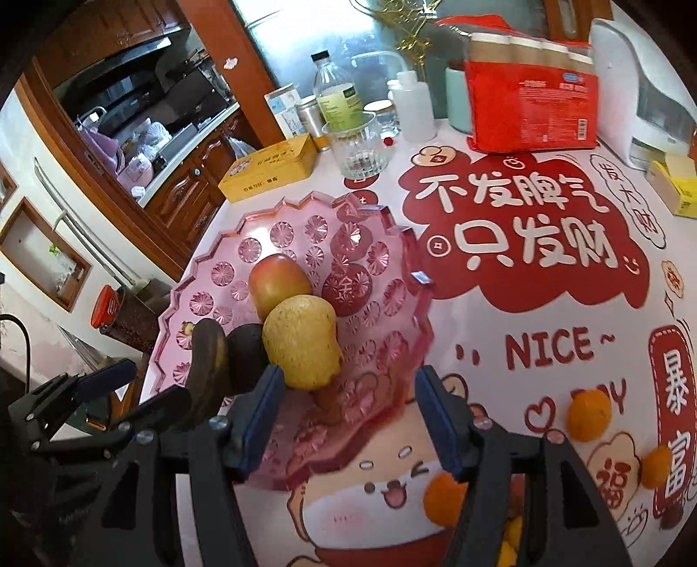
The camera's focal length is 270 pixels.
The span of the speckled yellow pear near [299, 333] from edge to edge is 52 mm.
The distance from the camera to the red package is 242 mm.
